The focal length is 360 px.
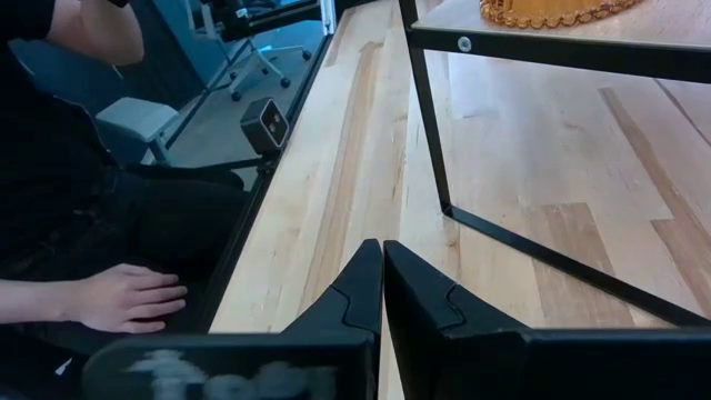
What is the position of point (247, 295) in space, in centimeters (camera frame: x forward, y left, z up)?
(28.5, 8.5, -7.7)

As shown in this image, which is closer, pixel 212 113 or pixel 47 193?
pixel 47 193

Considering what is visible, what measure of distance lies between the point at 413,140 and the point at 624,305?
216 millimetres

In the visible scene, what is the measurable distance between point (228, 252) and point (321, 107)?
8.75 inches

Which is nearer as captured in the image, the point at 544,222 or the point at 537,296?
the point at 537,296

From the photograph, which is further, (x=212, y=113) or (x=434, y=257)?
(x=212, y=113)

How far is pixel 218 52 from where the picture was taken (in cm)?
304.3

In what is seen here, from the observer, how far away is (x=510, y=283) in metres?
0.228

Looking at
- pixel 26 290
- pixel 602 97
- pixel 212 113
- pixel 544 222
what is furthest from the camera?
pixel 212 113

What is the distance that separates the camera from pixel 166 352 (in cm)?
3.3

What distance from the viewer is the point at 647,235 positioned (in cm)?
22.3

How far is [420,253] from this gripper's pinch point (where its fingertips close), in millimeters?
161

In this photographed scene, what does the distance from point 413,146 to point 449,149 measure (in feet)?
0.115

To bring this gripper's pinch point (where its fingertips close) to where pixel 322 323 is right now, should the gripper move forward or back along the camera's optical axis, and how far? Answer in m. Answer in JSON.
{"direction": "back", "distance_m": 0.049}

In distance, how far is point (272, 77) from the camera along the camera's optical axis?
2702 millimetres

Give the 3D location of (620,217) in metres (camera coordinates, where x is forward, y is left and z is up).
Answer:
(0.237, -0.175, -0.013)

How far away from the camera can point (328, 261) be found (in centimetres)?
28.4

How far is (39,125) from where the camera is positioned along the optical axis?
1.462ft

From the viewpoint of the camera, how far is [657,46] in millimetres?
118

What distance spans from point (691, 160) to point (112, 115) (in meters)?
1.023

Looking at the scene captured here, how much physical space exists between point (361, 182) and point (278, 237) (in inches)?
3.53

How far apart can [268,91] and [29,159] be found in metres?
2.242

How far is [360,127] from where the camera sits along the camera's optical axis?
40.0 cm

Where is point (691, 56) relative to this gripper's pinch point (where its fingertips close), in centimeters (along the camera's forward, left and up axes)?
(0.4, -9.6, 6.3)

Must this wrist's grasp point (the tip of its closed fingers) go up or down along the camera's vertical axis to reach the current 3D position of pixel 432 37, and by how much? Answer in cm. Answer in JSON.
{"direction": "up", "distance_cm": 9.8}

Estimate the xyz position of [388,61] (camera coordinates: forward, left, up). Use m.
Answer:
(0.489, -0.045, 0.184)

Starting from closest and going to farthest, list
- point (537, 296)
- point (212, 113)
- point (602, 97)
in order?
point (537, 296), point (602, 97), point (212, 113)
